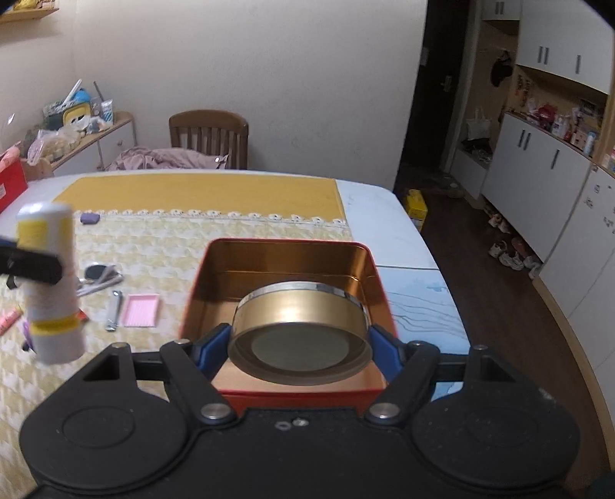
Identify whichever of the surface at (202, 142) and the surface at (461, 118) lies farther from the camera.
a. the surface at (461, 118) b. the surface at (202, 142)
a. the surface at (461, 118)
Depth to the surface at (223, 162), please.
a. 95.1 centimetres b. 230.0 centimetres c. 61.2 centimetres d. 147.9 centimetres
a. 95.1 centimetres
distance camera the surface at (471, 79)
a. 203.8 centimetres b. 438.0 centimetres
a. 203.8 centimetres
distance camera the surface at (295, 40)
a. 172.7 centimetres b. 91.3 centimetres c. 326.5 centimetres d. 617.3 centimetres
b. 91.3 centimetres
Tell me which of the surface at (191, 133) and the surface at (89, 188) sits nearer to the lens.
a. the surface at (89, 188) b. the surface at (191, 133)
a. the surface at (89, 188)
